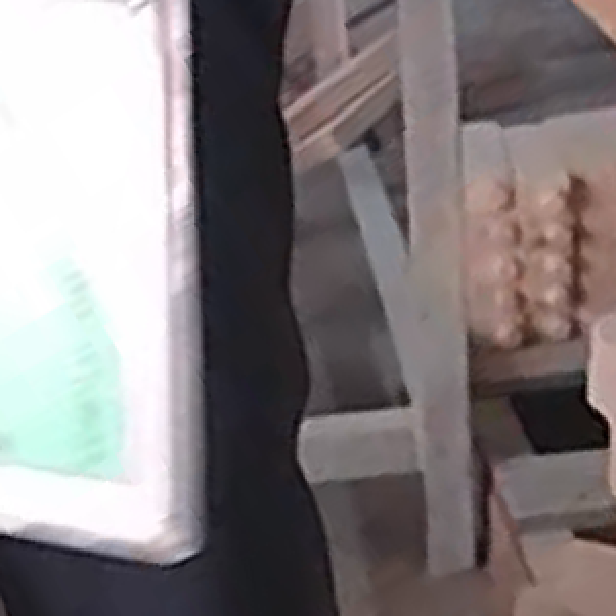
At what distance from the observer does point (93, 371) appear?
6.71 inches

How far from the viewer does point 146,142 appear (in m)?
0.162

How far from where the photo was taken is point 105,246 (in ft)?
0.546

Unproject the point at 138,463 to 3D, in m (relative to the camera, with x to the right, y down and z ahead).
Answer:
(-0.020, 0.018, 0.170)

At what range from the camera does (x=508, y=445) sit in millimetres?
1278

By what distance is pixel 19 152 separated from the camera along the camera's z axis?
0.552ft

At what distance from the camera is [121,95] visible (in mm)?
162

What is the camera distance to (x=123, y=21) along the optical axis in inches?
6.28

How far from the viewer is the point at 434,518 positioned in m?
1.228

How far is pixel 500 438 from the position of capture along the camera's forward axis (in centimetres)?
128.3

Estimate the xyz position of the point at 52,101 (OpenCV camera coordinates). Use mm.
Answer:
(-28, -23, 165)
